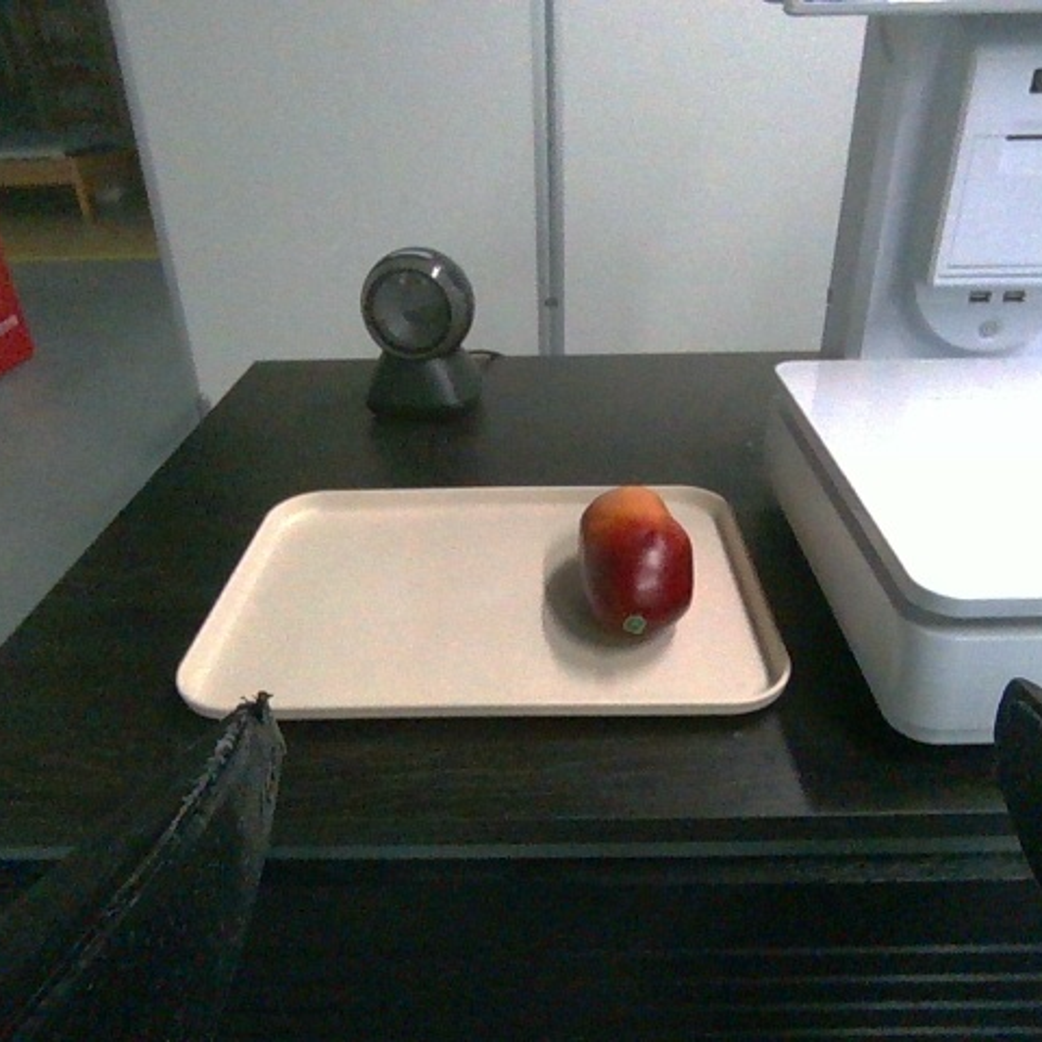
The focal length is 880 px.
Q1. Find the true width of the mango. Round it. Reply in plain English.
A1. That'd be about 6 centimeters.

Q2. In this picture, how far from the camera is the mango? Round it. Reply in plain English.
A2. 44 centimeters or so.

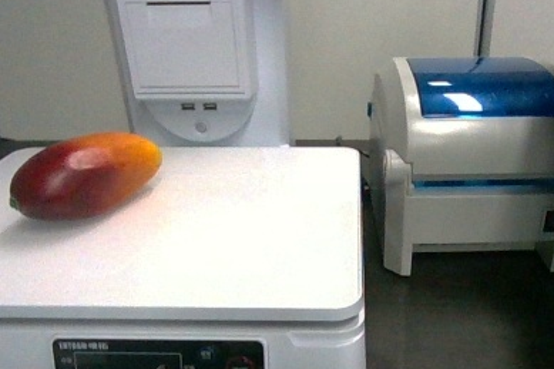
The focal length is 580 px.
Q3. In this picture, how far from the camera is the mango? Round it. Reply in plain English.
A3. 41 centimeters or so.

